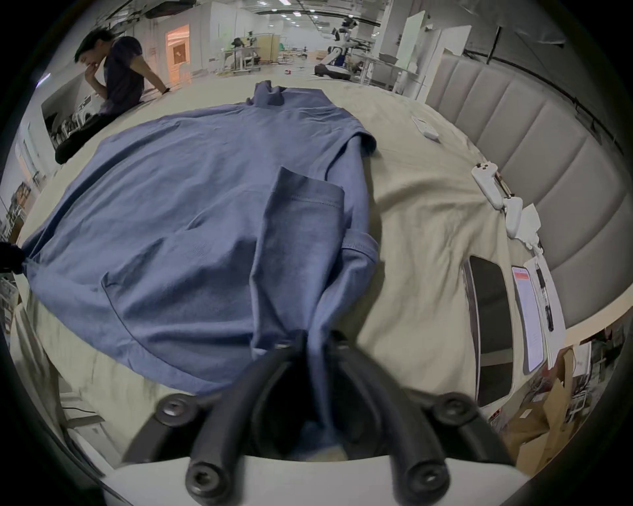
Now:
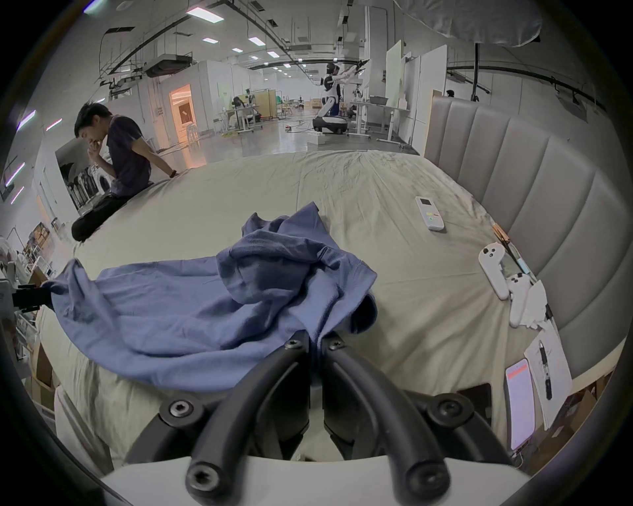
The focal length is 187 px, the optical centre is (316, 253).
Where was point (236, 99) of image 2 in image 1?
[237, 40]
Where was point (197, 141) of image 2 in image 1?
[188, 80]
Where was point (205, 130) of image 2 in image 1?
[198, 70]
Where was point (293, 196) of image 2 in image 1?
hidden
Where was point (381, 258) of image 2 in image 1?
[377, 134]
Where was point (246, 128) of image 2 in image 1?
[243, 69]
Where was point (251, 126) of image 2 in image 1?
[248, 67]
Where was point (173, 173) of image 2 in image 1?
[166, 90]
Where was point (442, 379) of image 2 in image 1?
[450, 237]
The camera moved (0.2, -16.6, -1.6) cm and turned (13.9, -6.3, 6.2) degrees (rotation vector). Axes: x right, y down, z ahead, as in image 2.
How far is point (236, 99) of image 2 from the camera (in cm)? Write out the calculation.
Match in image 1: (237, 40)
Lens distortion: too large to triangulate
Depth ≈ 404.1 cm
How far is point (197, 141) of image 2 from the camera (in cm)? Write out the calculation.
Match in image 1: (188, 80)
Lens distortion: too large to triangulate
Depth ≈ 434.4 cm
